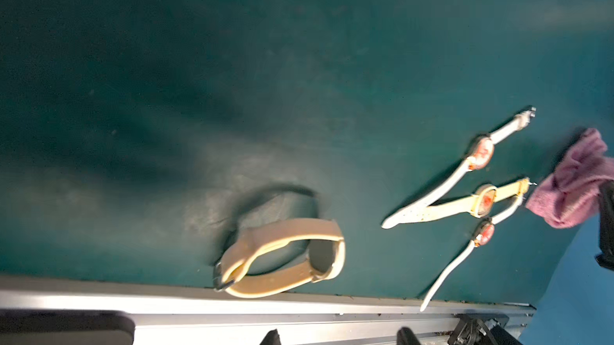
I want to know the distance between the gripper fingertips and the cloth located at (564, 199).
roughly 376 millimetres
Where does the cream strap located at (262, 240) sit, left or right, with respect to the gripper?
left
How far must the jaws travel forward to reach the level of the cream strap located at (262, 240)?
roughly 45 millimetres
